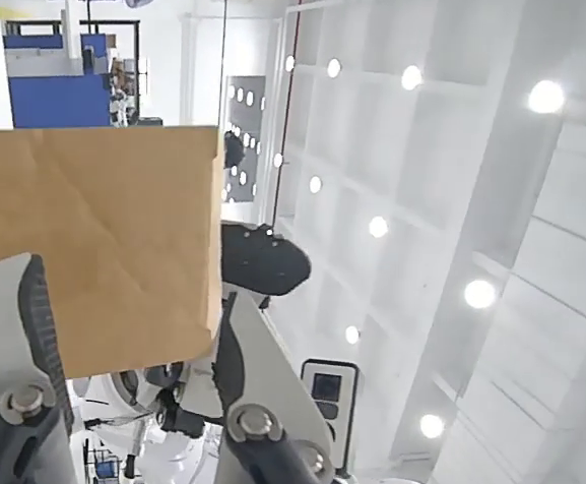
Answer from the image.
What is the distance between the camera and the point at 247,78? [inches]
Depth: 291.1 inches.
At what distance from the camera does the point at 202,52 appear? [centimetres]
About 712.4 centimetres.
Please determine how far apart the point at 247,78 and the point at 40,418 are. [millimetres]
About 7716 millimetres apart.
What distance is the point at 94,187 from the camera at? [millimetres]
About 149 millimetres.
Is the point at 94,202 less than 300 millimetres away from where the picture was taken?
yes
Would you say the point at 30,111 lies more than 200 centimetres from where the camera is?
no
